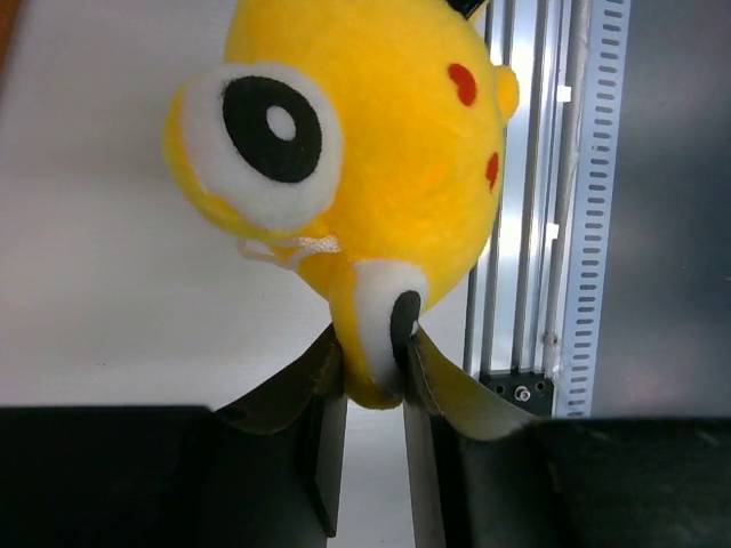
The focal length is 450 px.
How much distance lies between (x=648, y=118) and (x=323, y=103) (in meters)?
0.395

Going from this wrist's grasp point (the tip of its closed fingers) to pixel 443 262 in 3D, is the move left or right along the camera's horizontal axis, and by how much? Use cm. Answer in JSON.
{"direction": "right", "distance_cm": 2.0}

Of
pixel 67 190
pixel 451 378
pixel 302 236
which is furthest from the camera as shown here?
pixel 67 190

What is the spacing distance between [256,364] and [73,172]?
17.5 cm

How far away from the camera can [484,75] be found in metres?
0.128

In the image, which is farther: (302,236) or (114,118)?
(114,118)

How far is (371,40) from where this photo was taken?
0.111 metres

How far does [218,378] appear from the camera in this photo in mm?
323

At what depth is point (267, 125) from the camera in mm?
102

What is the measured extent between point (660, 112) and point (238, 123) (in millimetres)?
429

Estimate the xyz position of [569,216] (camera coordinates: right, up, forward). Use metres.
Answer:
(0.170, 0.050, 0.382)

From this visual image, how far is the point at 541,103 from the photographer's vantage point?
36.3 centimetres

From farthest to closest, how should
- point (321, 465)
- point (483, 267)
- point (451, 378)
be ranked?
point (483, 267), point (451, 378), point (321, 465)

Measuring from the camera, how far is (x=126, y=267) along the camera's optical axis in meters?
0.297

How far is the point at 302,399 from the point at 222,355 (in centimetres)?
26.0

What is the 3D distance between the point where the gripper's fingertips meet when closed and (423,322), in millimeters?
216

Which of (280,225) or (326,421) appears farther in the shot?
(280,225)

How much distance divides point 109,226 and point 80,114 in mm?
71

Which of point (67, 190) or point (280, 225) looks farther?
point (67, 190)

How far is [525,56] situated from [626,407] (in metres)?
0.336

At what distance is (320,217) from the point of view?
0.377 feet

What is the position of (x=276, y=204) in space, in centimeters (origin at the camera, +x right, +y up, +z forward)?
(-2.2, 1.6, 10.5)

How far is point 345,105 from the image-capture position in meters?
0.111

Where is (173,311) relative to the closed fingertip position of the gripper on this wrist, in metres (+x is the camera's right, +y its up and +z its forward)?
(-0.139, -0.006, 0.159)

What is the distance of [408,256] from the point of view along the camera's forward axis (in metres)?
0.124

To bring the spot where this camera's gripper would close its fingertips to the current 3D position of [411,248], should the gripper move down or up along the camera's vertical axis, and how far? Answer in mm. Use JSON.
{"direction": "up", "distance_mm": 26}

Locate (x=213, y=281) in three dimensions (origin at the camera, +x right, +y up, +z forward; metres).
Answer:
(-0.111, -0.005, 0.313)
